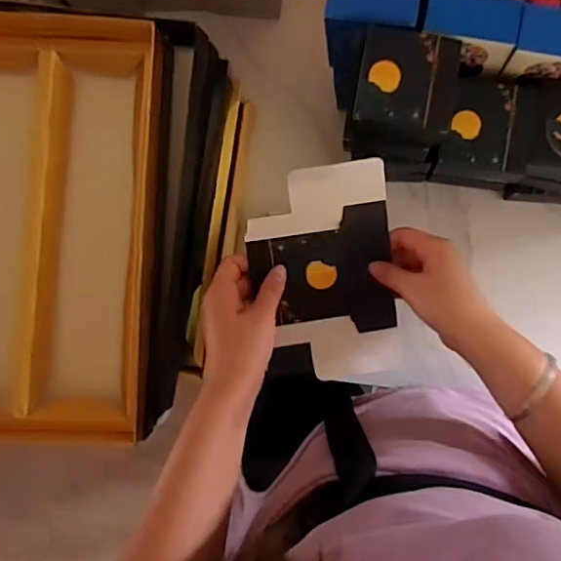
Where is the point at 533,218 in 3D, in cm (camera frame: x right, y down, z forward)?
(30.1, -7.4, 63.0)

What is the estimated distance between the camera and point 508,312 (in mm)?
645

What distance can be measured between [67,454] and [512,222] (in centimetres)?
140.7

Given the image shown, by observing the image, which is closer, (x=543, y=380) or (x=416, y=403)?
(x=543, y=380)

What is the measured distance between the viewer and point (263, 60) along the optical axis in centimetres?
68.3

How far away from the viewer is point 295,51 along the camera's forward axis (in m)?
0.679

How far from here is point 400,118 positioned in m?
0.481

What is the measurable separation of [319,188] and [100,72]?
257 mm

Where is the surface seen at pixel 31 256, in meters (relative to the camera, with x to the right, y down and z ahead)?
(-0.225, -0.023, 0.526)

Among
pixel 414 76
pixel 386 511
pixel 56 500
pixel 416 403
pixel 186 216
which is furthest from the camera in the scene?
pixel 56 500

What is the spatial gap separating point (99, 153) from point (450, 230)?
1.307 feet

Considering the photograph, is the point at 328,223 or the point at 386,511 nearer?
the point at 386,511

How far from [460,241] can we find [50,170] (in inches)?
17.66

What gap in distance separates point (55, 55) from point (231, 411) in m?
0.371

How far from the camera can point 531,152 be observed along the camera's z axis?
0.509 meters

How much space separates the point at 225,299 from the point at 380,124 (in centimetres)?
21.0

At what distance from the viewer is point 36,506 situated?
61.56 inches

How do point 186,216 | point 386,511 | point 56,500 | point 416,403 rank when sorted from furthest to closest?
point 56,500
point 186,216
point 416,403
point 386,511

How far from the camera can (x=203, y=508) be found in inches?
17.02

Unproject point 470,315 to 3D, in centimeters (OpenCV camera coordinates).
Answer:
(15.4, 2.8, 43.5)

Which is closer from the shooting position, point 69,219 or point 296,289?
point 296,289

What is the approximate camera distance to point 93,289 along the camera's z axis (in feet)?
1.922

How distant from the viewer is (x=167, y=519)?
424 millimetres
